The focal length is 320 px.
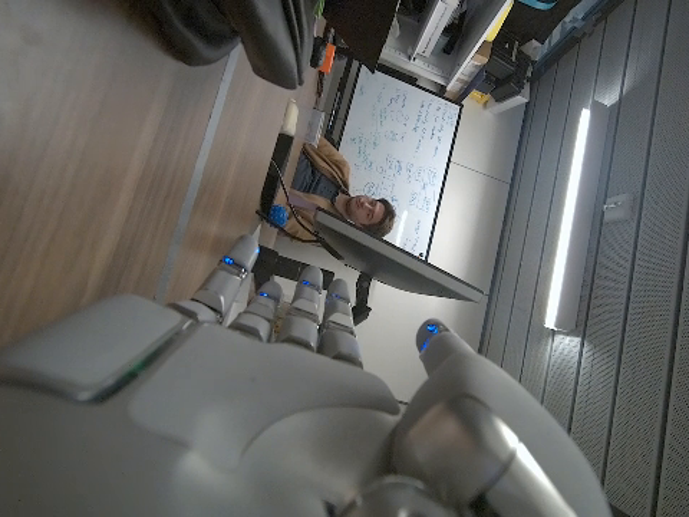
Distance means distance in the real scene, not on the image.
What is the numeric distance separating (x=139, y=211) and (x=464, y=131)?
2.695m

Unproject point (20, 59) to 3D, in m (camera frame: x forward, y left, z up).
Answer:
(0.105, 0.101, 0.057)

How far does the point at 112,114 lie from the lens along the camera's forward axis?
0.150m

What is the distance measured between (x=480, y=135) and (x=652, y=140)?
117.6 cm

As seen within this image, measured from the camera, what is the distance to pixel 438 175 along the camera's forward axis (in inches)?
84.45

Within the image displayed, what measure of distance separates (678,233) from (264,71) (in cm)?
178.5

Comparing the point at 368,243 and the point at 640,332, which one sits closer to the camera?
the point at 368,243

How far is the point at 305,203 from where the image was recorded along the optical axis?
155.3 cm

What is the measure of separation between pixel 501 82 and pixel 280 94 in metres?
2.271

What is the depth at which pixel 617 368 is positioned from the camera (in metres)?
1.354

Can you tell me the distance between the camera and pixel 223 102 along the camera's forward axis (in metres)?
0.275

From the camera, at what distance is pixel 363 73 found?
83.94 inches

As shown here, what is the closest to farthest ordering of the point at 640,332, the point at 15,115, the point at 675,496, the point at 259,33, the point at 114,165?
the point at 15,115, the point at 259,33, the point at 114,165, the point at 675,496, the point at 640,332

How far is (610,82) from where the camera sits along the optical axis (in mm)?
1792

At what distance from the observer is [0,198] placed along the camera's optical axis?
110 millimetres

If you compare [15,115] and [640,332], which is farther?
[640,332]

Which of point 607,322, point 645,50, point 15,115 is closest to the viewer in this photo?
point 15,115

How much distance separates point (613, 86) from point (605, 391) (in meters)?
1.544

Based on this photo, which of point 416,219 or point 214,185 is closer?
point 214,185

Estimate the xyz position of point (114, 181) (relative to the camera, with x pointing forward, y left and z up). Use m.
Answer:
(0.163, 0.114, 0.035)

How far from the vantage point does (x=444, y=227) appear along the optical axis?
7.968 ft

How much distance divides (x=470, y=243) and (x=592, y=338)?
3.509 ft

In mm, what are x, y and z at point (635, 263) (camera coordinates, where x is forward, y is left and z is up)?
(1396, -1325, -22)
